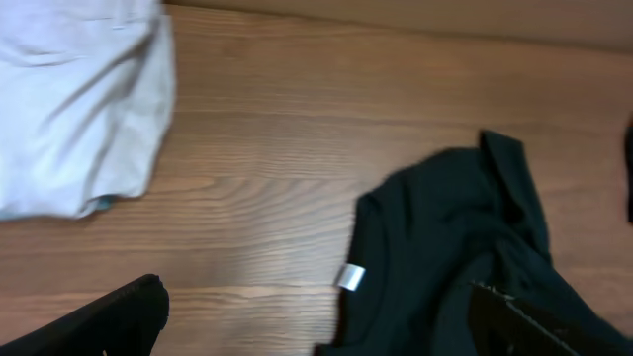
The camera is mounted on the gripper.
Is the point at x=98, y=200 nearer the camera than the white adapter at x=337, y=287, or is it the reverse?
White adapter not found

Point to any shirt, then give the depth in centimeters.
x=446, y=246, 39.7 centimeters

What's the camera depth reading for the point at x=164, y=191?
36.3 centimeters

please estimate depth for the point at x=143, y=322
8.5 centimeters

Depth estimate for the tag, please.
35.1 centimeters

